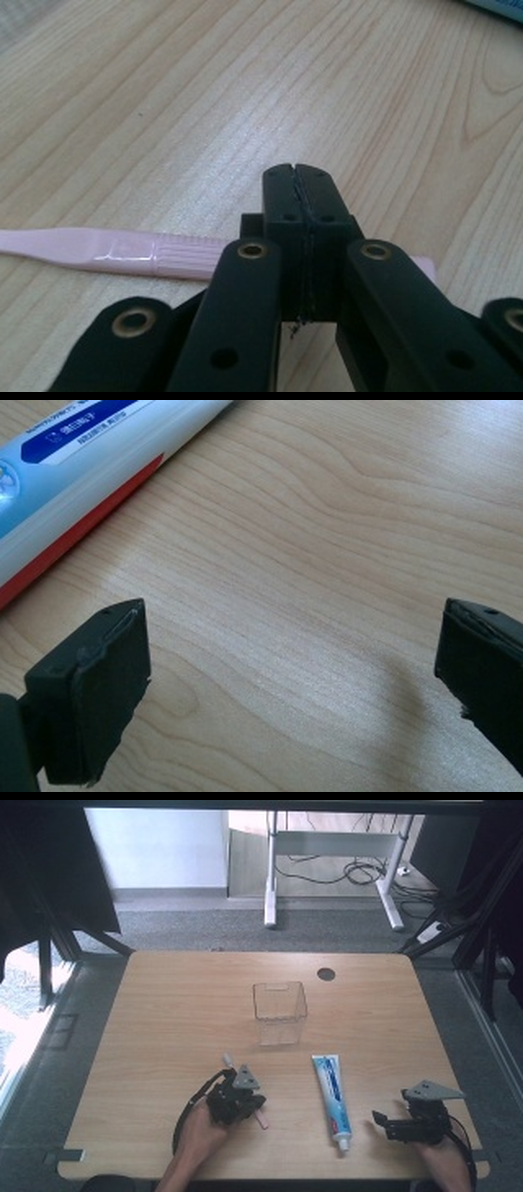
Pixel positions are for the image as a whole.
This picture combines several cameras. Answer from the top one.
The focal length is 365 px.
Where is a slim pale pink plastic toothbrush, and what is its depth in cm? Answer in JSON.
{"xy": [84, 250], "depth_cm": 11.3}
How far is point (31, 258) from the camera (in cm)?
11.1
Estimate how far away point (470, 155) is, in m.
0.137
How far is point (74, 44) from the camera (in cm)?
14.3
